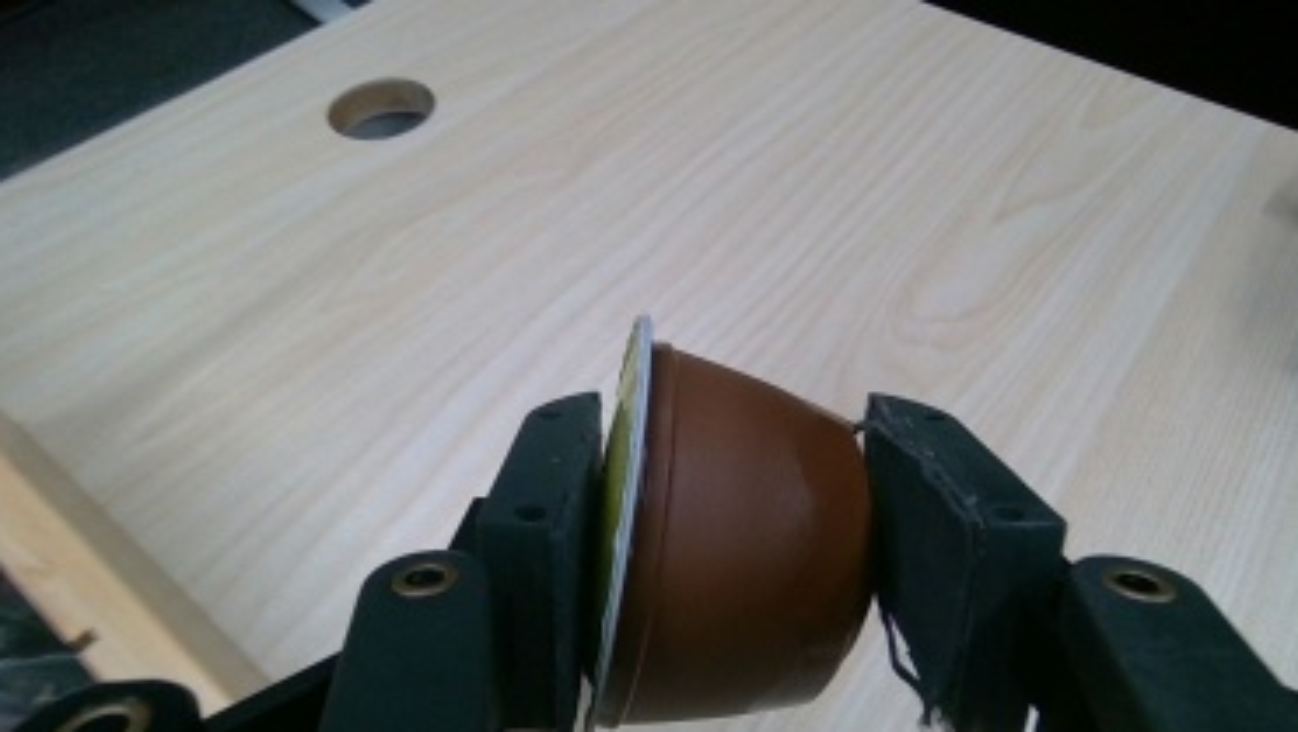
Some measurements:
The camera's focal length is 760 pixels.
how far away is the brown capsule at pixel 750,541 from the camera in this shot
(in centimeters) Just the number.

9

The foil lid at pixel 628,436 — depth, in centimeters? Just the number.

9

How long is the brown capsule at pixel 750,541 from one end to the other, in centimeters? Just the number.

4

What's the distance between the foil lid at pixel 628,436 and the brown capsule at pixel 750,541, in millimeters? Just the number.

18

